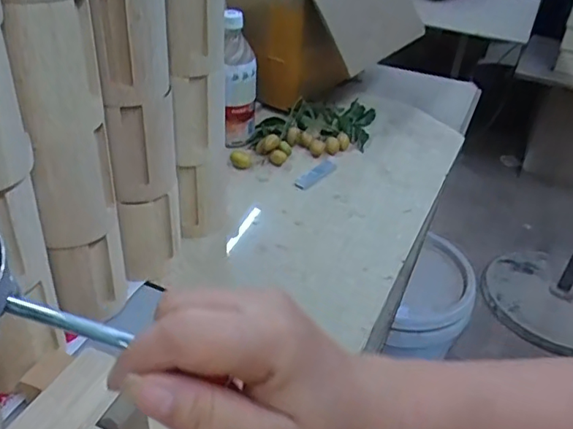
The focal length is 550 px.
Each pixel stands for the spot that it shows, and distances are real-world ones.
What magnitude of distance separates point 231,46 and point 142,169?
302 mm

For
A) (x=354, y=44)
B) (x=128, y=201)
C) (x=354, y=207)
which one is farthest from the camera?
(x=354, y=44)

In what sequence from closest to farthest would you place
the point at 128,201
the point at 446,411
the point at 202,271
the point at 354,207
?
1. the point at 446,411
2. the point at 128,201
3. the point at 202,271
4. the point at 354,207

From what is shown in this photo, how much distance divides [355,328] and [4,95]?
367 mm

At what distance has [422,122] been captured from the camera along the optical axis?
0.912 meters

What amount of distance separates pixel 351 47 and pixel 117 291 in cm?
75.9

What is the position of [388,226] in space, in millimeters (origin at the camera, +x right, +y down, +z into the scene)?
(125, 15, 677)

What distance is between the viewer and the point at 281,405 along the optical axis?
7.84 inches

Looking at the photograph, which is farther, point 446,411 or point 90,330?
point 446,411

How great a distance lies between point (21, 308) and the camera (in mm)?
225

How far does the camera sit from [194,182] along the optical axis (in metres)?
0.595

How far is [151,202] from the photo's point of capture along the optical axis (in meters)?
0.529

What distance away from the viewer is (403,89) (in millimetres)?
1037

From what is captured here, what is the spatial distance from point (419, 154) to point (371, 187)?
0.380ft

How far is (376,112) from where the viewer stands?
90.9 cm

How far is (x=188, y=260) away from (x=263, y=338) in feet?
1.372

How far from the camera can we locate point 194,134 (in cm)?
55.8

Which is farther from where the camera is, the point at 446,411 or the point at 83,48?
the point at 83,48

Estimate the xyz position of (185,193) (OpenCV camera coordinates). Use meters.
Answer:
(-0.109, -0.022, 0.594)

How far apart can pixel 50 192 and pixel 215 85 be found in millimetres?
198

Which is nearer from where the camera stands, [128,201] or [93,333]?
[93,333]

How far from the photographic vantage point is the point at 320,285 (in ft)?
1.947

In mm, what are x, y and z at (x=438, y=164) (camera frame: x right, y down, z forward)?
(222, -73, 802)
